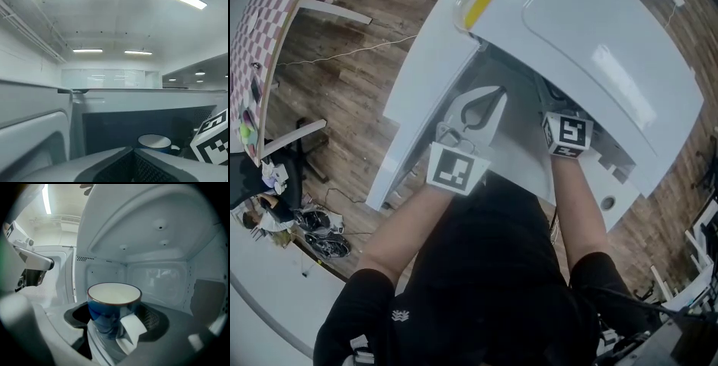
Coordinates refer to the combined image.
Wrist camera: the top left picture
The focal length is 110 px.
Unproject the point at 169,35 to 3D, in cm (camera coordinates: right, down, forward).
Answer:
(255.3, -270.0, 429.6)

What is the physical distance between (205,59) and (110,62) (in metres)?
4.468

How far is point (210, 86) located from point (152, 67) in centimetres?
461.2

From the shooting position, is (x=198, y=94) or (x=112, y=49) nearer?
(x=198, y=94)

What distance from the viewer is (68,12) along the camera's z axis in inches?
125.66

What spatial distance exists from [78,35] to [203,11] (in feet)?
17.058

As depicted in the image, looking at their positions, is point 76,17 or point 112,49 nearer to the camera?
point 76,17

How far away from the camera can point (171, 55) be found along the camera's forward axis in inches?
194.33

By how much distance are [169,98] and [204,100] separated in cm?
9.5

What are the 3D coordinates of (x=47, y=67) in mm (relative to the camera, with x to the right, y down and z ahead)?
(-3062, -1069, 4594)

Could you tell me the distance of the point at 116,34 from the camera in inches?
186.98

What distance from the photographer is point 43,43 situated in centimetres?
331.0

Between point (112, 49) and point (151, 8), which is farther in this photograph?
point (112, 49)

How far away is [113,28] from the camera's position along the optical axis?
426.3cm

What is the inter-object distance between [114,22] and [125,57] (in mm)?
2183

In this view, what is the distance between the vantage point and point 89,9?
10.252ft

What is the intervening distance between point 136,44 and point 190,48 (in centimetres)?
283.7

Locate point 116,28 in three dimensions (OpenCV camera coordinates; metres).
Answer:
(0.038, -2.685, 4.244)

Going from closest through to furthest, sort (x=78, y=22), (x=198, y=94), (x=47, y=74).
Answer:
(x=198, y=94) → (x=78, y=22) → (x=47, y=74)

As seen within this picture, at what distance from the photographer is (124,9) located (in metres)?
3.103

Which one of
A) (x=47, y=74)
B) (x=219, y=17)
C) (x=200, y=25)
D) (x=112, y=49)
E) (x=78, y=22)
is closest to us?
(x=219, y=17)

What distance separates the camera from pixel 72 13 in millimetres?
3244

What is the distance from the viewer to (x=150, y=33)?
4.405 meters
